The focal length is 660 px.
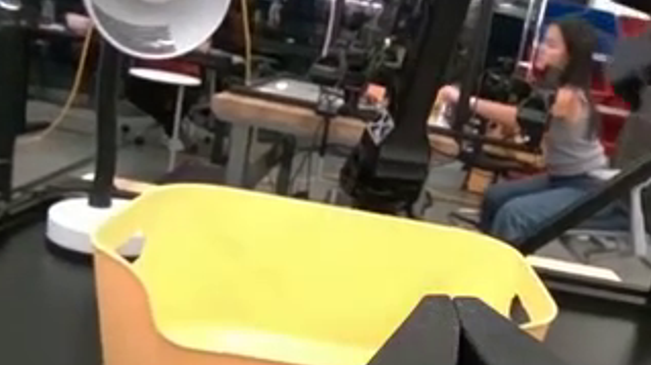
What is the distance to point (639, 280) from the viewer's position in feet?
2.86

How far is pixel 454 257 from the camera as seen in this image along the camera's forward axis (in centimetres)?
55.4

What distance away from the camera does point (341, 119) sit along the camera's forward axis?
254.8 centimetres

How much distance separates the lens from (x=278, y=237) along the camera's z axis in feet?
1.86

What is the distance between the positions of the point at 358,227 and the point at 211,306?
0.462ft

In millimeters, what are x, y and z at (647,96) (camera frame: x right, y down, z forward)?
(151, -40, 297)

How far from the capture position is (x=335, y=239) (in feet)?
1.86

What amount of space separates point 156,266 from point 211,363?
0.16 m

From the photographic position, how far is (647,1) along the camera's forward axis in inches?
14.20

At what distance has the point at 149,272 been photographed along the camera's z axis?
0.53 metres

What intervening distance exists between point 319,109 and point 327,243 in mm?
2000

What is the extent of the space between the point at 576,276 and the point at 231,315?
50.8 cm

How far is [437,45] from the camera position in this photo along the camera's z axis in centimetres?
67.0

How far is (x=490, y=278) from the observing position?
1.747 ft

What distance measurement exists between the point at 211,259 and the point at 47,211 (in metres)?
0.36

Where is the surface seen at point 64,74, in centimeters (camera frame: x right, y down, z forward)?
(-147.7, -61.1, 396.8)

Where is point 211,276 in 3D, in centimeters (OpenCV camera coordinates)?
(-9.4, 8.0, 56.6)

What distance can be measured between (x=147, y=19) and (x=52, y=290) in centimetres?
28.3
